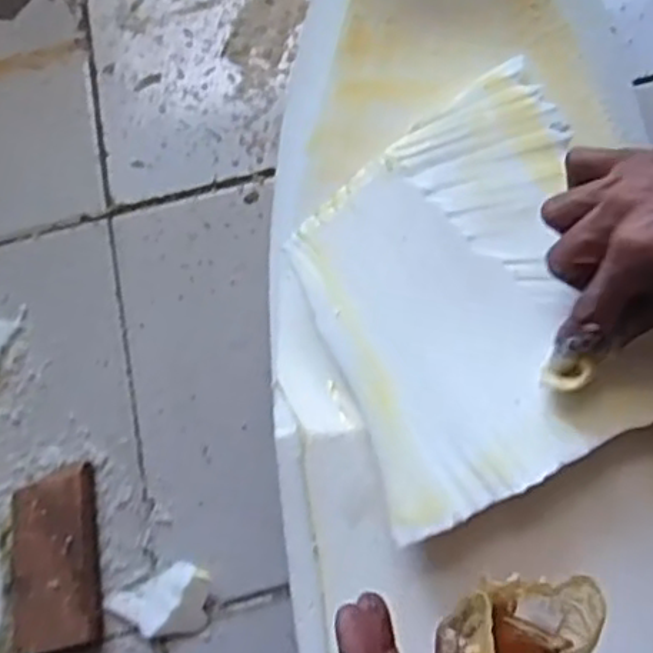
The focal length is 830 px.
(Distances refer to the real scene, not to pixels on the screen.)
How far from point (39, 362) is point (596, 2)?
1.703 ft

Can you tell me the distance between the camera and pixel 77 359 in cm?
66.3

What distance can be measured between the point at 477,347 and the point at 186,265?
28.0cm

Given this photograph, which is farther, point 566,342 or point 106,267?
point 106,267

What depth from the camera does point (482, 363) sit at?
18.38 inches

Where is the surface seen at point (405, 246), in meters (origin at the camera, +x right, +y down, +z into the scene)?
(0.048, -0.049, 0.490)

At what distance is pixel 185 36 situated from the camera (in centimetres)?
69.2

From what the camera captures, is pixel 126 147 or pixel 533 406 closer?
pixel 533 406

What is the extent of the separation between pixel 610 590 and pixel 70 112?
541mm

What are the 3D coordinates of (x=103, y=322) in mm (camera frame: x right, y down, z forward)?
(-164, -9, 665)

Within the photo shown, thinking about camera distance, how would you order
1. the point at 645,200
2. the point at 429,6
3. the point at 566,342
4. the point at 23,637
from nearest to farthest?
1. the point at 645,200
2. the point at 566,342
3. the point at 429,6
4. the point at 23,637

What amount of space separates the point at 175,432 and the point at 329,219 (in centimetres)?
22.4

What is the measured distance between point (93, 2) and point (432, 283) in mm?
433

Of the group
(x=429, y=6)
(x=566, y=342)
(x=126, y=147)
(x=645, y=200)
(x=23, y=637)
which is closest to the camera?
(x=645, y=200)

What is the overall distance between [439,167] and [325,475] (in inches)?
7.60

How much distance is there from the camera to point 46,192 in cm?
69.2

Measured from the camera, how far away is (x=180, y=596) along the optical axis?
607 mm

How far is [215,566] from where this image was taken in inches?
24.48

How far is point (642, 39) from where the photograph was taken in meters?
0.621

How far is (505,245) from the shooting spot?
485mm

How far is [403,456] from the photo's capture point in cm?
46.4

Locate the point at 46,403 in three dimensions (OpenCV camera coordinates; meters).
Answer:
(-0.199, 0.050, 0.660)
